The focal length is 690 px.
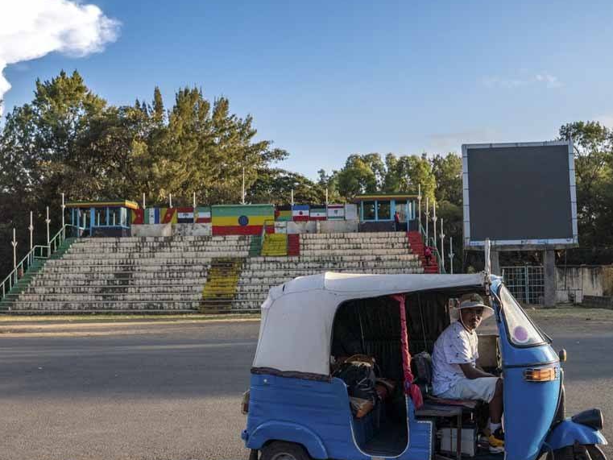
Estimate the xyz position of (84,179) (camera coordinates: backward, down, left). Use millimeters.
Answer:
(-47292, -3544, 15528)

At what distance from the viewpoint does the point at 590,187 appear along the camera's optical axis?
42.8 meters

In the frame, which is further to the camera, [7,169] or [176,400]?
[7,169]

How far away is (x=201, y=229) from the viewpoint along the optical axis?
40.4 meters

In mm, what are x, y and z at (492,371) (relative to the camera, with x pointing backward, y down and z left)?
(-6182, 1255, -1643)

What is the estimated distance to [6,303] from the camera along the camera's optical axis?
103 ft

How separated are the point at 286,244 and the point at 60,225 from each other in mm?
20270

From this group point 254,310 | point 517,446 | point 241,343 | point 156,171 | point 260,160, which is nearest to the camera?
point 517,446

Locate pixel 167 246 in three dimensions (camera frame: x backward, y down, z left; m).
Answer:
(-38.29, 0.90, 7.84)

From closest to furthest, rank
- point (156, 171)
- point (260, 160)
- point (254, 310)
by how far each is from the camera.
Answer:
point (254, 310) < point (156, 171) < point (260, 160)

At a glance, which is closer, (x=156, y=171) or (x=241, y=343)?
(x=241, y=343)

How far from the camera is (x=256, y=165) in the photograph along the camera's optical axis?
65.2m

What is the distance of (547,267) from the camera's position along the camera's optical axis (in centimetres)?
2891

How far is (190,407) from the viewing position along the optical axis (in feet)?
29.0

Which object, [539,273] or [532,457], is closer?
[532,457]

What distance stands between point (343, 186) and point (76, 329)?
148ft

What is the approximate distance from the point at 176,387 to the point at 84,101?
5030 centimetres

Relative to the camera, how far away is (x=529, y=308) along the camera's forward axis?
28.2 m

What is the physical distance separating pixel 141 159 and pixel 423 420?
4477 cm

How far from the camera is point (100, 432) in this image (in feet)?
24.7

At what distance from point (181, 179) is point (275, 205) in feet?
38.5

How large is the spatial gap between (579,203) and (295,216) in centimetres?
1775

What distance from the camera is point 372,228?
130 ft
